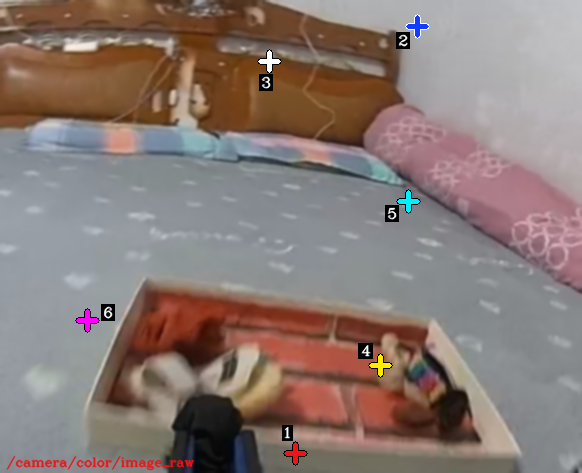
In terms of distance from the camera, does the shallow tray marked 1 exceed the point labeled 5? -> no
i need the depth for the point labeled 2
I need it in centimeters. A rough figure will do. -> 209 cm
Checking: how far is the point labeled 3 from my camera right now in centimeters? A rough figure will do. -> 205 cm
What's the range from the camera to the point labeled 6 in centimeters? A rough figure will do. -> 47 cm
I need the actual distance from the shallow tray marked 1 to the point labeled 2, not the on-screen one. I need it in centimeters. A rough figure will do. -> 216 cm
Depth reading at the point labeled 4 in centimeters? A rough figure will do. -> 45 cm
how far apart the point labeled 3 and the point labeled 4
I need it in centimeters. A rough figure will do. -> 182 cm
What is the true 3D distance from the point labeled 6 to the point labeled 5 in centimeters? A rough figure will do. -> 120 cm
